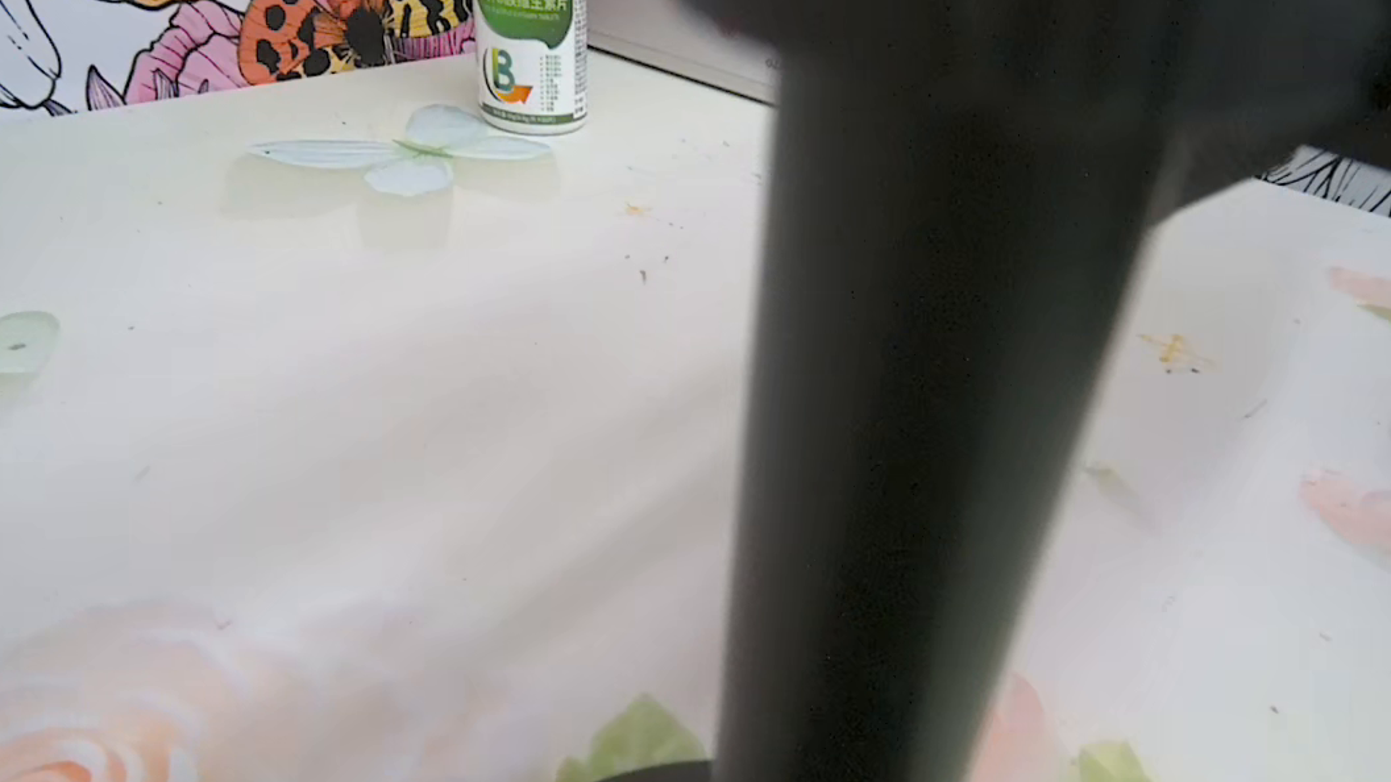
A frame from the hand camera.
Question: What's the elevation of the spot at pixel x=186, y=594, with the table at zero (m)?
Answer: 0.000

